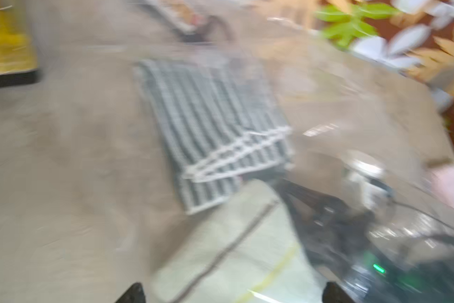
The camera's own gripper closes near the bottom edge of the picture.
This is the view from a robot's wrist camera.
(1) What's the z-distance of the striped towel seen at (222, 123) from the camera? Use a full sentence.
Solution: Measured from the camera, the striped towel seen at (222, 123) is 350 mm away.
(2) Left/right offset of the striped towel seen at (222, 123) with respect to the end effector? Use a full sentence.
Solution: In the left-right direction, the striped towel seen at (222, 123) is displaced from the claw by 23 mm left.
